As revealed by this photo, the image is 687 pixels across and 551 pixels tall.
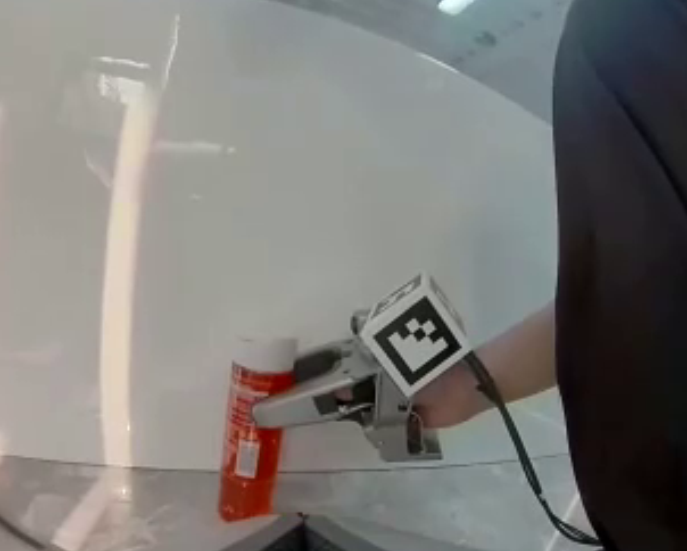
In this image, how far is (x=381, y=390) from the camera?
26.4 centimetres

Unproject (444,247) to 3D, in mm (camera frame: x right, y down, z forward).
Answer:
(140, -41, 479)

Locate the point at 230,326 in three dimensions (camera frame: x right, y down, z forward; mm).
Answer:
(-129, 57, 376)

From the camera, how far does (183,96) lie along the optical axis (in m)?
0.340

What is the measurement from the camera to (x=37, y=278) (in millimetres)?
288

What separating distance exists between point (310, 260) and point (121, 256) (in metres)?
0.212

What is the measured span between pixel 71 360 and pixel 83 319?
0.166 feet

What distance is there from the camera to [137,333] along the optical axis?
33.4 centimetres

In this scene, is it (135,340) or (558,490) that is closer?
(135,340)

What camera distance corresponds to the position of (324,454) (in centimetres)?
43.2

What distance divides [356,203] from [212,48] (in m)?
0.242

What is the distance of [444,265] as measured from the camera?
48.1 cm

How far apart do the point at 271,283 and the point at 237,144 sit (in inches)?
6.31

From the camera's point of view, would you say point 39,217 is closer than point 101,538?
No

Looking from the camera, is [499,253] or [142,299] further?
[499,253]

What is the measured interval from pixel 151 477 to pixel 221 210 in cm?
33.0

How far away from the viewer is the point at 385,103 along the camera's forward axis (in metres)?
0.430

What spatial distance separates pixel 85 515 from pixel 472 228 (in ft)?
1.979

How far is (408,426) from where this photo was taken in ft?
0.960

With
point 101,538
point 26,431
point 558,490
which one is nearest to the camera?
point 101,538

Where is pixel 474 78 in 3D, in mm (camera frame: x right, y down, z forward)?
(192, -293, 481)

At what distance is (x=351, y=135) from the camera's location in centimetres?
41.6

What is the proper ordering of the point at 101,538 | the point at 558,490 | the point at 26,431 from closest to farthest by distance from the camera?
1. the point at 101,538
2. the point at 26,431
3. the point at 558,490
